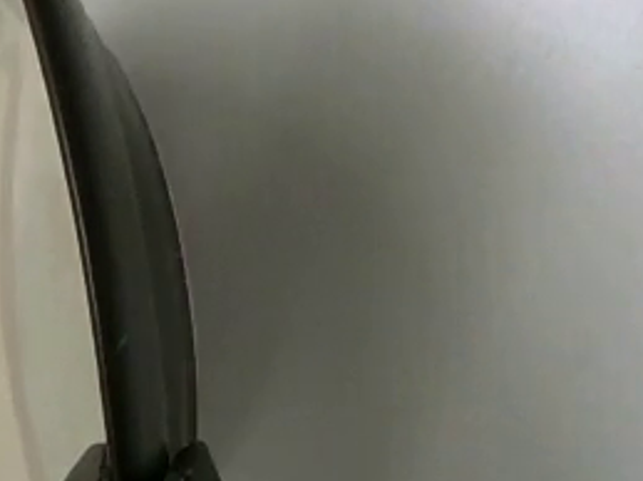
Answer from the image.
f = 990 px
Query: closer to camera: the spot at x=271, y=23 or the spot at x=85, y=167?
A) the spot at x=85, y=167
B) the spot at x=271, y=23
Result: A)
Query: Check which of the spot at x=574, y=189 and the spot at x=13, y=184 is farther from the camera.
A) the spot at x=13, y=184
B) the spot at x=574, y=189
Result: B)
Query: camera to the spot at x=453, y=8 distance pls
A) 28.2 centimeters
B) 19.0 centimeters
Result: A)
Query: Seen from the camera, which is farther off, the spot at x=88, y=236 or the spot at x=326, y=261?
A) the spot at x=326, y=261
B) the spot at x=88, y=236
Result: A)
